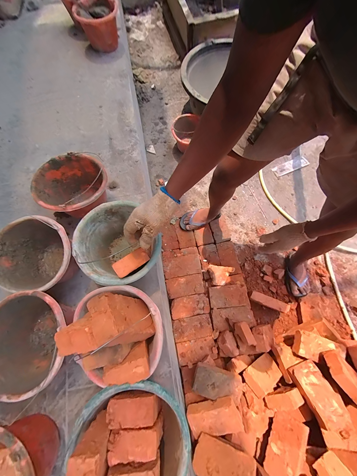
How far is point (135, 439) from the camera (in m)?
0.385
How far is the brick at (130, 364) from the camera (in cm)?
47.0
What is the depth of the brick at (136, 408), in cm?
42.1
